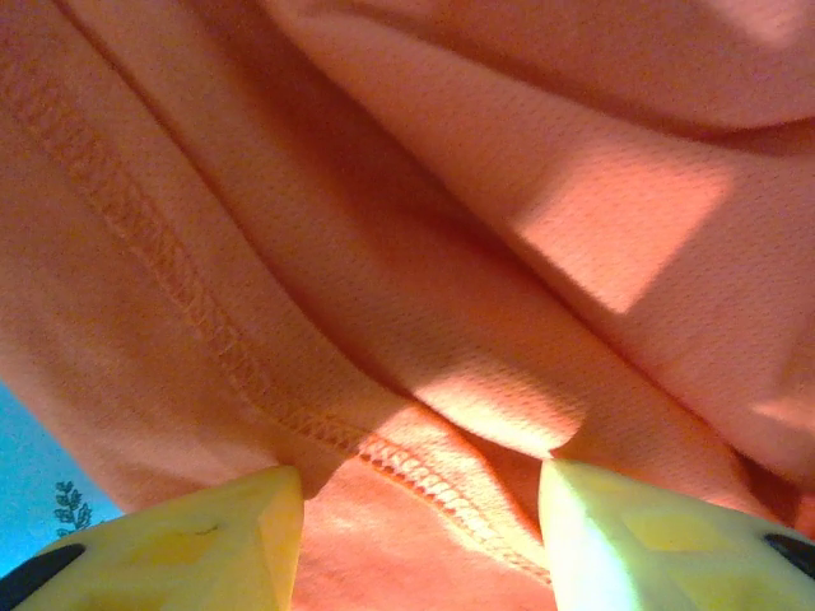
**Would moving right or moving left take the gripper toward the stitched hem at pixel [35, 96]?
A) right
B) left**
B

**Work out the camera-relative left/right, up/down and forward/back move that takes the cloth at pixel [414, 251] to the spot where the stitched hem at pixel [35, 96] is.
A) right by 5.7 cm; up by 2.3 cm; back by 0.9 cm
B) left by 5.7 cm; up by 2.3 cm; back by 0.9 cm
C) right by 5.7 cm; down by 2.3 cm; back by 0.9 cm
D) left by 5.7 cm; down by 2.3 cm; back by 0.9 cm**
B

